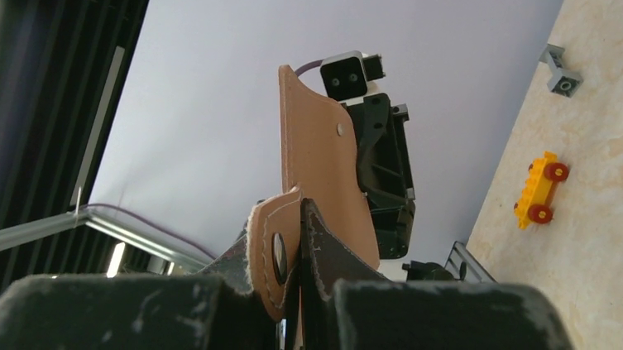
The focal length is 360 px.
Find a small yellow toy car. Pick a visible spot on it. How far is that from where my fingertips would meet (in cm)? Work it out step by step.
Where the fingertips would meet: pixel (294, 203), depth ≈ 14.9 cm
Small yellow toy car: pixel (548, 172), depth ≈ 50.4 cm
Forward = object depth − fingertip depth = 50.4 − 14.9 = 35.5 cm
Right of the fingertips ≈ 35.1 cm
Down from the fingertips ≈ 0.6 cm
Total distance = √(forward² + right² + down²) = √(35.5² + 35.1² + 0.6²) = 49.9 cm
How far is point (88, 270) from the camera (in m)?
2.837
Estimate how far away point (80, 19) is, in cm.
201.6
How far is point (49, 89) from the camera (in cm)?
200.2
